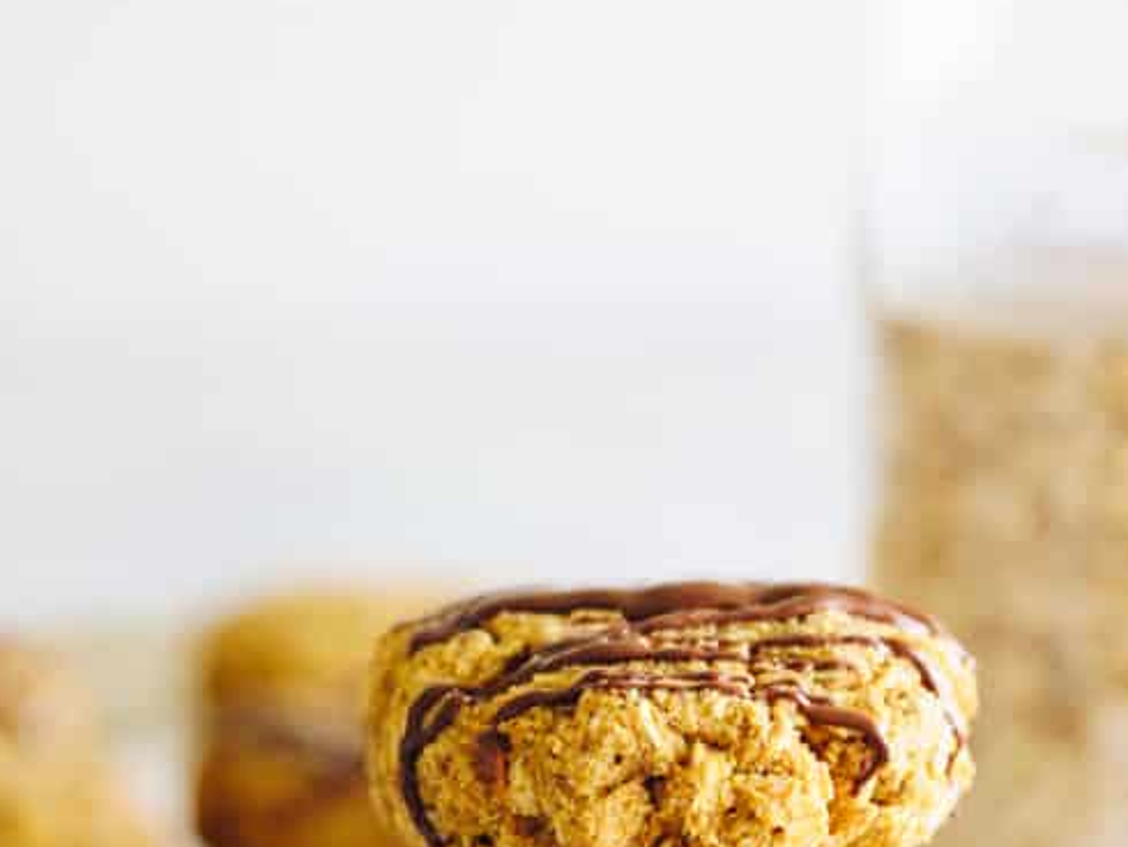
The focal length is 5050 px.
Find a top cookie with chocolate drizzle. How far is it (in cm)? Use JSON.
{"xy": [666, 728], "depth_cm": 56.0}
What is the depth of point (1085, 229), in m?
0.748
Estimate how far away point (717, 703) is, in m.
0.561
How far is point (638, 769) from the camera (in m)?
0.559
